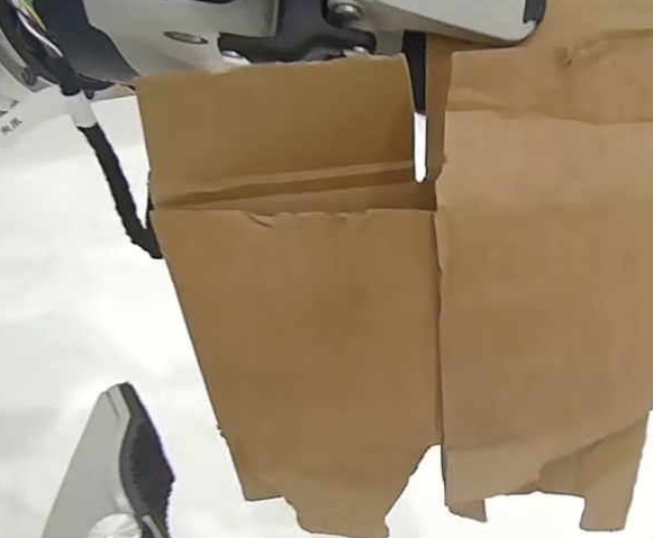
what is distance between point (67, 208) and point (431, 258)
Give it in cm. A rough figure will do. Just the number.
46
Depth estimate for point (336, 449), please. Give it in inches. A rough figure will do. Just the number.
7
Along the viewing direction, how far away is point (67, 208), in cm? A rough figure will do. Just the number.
53
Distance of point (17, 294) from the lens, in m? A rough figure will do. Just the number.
0.46
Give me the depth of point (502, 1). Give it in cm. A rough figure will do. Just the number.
15
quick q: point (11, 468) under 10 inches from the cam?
Nope.
